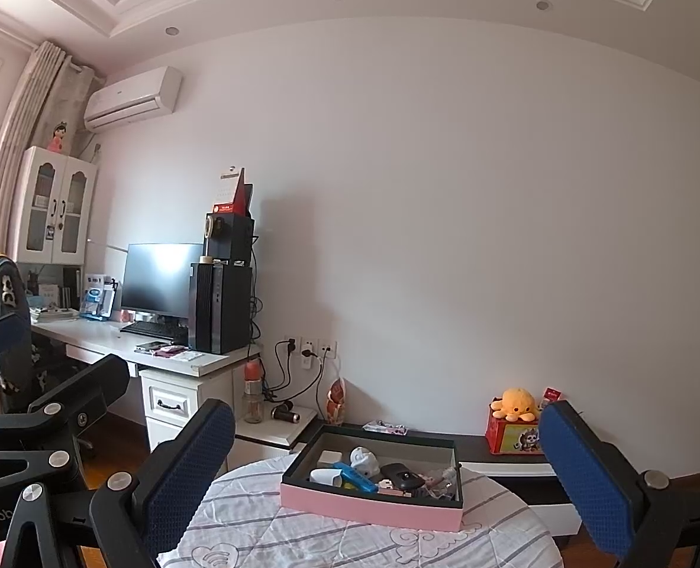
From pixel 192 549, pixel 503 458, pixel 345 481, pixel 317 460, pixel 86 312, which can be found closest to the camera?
pixel 192 549

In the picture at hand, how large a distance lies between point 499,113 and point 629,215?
0.826 metres

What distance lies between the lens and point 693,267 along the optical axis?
1289mm

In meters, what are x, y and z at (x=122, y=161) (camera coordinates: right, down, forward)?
(-1.530, -0.826, 1.995)

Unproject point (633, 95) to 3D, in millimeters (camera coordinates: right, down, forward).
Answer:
(1544, -1099, 1374)

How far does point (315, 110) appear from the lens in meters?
1.724

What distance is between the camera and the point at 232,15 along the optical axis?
1658 mm

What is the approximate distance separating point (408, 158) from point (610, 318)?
123.0 centimetres

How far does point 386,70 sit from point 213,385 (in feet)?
5.520

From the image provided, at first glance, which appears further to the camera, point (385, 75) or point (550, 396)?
point (385, 75)

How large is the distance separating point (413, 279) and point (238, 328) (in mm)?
803

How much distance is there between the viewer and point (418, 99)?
5.320 feet

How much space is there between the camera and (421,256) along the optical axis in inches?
62.78

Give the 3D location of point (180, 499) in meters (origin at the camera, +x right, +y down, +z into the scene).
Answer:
(-0.046, 0.055, 0.076)

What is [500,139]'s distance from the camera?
5.040ft

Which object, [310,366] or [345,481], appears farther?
[310,366]

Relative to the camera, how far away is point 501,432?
1.294 meters

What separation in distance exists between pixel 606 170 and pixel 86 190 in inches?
123.78

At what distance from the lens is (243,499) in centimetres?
49.4

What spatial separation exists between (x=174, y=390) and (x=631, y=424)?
6.909 ft

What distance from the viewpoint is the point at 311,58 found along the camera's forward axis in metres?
1.746

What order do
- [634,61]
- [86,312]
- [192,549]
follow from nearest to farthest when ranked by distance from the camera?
[192,549] < [634,61] < [86,312]

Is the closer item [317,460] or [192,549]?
[192,549]
